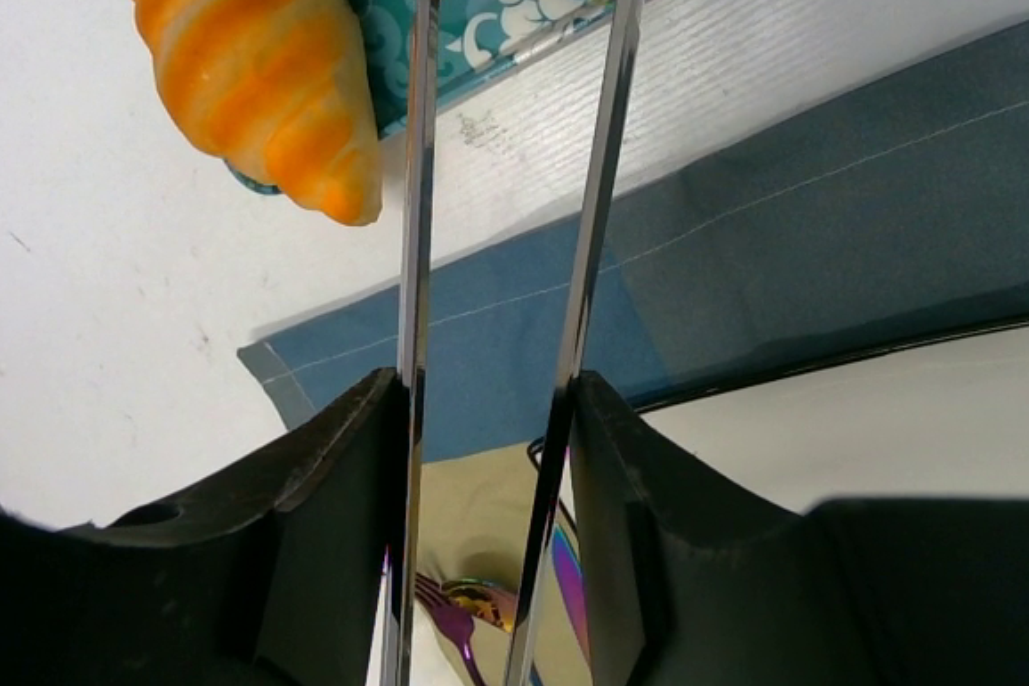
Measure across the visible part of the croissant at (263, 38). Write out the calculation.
Actual size ≈ 7.2 cm
Opposite edges: (153, 73), (352, 11)
Apparent size = sqrt((352 - 153)^2 + (73 - 11)^2) = 208 px
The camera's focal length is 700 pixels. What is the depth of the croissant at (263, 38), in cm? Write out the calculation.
Distance from the camera = focal length * actual size / apparent size = 700 * 7.2 / 208 = 24.2 cm
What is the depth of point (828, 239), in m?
0.222
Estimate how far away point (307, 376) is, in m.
0.334
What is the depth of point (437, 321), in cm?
29.2
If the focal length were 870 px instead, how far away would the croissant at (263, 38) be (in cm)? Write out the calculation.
Distance from the camera = focal length * actual size / apparent size = 870 * 7.2 / 208 = 30.1 cm
